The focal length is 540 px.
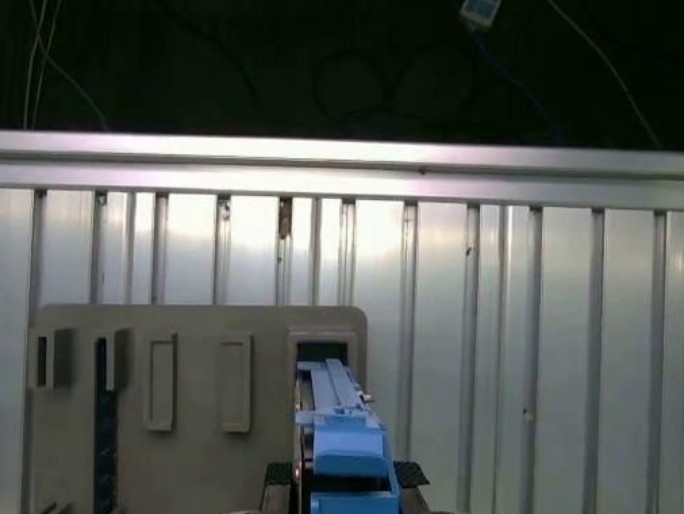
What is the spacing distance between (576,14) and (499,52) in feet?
0.64

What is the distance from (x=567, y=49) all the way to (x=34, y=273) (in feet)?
4.02

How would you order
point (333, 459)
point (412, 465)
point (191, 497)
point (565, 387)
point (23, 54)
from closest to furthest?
point (333, 459) → point (412, 465) → point (191, 497) → point (565, 387) → point (23, 54)

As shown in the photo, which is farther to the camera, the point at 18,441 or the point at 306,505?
the point at 18,441

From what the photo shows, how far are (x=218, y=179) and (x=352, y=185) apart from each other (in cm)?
8.6

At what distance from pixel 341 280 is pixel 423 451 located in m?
0.12

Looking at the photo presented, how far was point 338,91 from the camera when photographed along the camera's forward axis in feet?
3.90

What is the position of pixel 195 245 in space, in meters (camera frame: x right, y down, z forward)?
(-0.094, -0.007, 0.338)

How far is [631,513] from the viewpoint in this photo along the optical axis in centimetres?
34.2

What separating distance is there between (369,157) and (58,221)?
0.20m

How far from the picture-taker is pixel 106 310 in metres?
0.32

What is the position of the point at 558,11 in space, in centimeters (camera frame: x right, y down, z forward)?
(47.7, -54.1, 123.2)

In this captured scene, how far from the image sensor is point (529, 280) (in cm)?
35.0

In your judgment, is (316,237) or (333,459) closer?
(333,459)

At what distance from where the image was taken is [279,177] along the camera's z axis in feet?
1.13

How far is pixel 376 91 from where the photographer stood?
3.915ft

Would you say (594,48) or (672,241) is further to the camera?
(594,48)

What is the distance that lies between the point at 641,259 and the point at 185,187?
0.968 feet

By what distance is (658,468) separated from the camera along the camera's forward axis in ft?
1.13

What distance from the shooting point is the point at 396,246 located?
0.34 meters

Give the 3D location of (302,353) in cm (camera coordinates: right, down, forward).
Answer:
(-2.2, 5.4, 29.6)

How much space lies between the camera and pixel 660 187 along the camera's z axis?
35.6 centimetres

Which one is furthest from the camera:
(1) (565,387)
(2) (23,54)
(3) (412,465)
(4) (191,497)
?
(2) (23,54)
